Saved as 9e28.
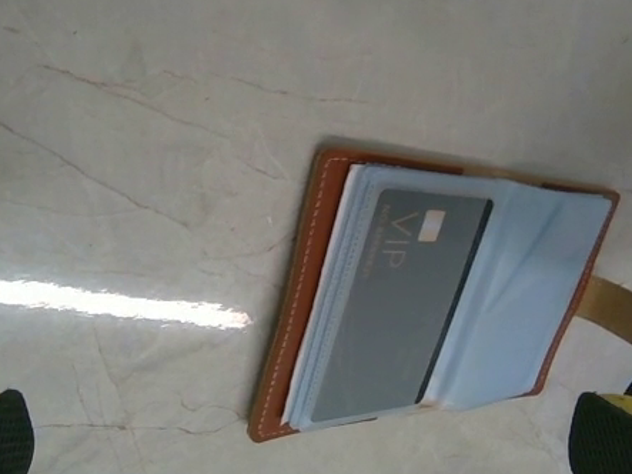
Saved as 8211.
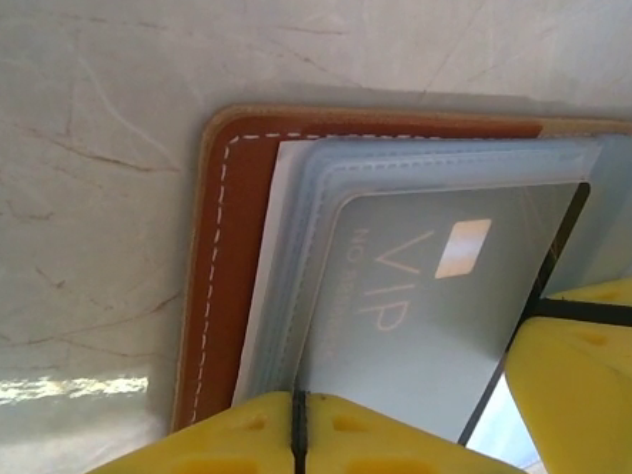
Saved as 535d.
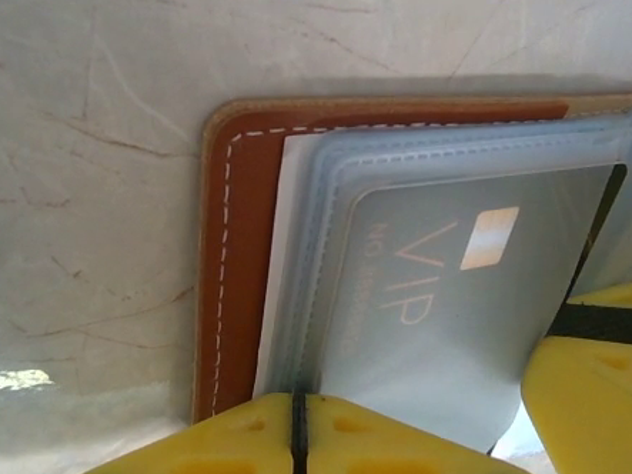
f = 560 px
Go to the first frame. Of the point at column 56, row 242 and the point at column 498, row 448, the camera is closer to the point at column 56, row 242.
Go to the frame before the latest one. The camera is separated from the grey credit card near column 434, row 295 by 10.0 centimeters.
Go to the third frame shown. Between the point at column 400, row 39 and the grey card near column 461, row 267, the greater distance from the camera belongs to the grey card near column 461, row 267.
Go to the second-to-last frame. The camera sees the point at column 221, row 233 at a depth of 7.4 centimeters.
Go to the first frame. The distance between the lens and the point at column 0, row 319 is 13.8 centimeters.
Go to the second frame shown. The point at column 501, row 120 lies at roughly 9.2 centimeters from the camera.
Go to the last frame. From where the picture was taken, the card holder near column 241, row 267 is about 7.7 centimeters away.
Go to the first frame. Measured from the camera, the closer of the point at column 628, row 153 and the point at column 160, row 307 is the point at column 160, row 307.
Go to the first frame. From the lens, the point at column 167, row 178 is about 14.5 centimeters away.
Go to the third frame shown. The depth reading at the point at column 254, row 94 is 6.7 centimeters.
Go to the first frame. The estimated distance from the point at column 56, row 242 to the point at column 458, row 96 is 13.0 centimeters.
